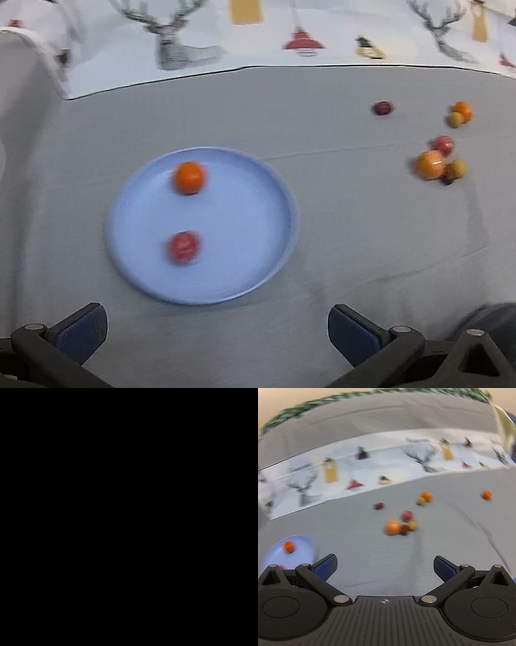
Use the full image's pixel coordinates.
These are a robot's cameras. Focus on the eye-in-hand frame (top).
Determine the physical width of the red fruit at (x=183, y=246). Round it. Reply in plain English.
Around 3 centimeters, I'd say.
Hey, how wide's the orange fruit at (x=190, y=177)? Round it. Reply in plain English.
It measures about 4 centimeters.
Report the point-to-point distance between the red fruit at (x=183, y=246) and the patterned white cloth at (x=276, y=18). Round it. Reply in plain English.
Best guess: 50 centimeters.
